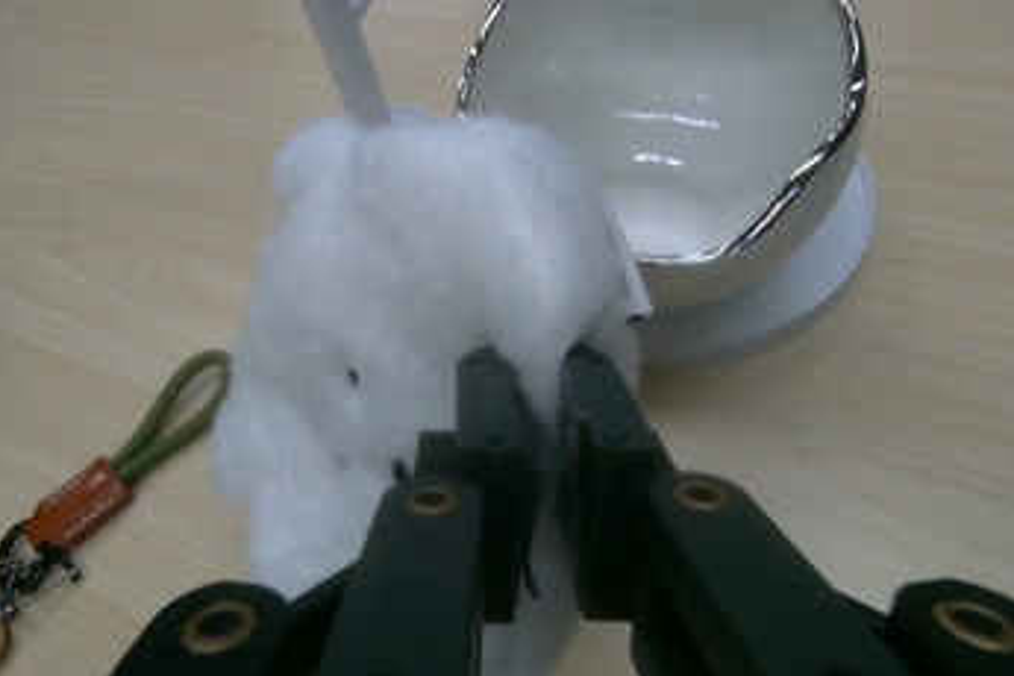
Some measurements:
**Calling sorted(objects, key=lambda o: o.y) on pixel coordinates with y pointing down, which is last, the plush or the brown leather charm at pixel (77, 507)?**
the brown leather charm

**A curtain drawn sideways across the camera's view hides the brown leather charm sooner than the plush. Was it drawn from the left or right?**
left

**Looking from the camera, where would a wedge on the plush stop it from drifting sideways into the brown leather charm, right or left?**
left

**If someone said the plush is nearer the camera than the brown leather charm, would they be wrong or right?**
right

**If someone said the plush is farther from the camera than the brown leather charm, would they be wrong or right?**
wrong

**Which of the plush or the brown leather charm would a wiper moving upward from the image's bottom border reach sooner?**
the brown leather charm

